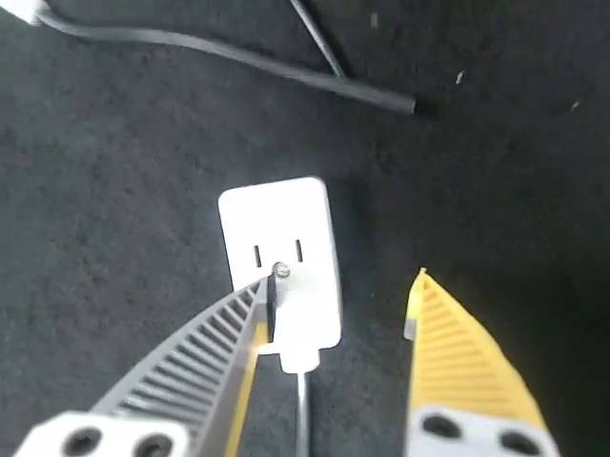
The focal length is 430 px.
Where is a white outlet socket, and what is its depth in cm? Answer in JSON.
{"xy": [276, 223], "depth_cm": 12.0}
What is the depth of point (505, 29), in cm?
12.6
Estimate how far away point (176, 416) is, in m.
0.08
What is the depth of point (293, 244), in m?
0.12
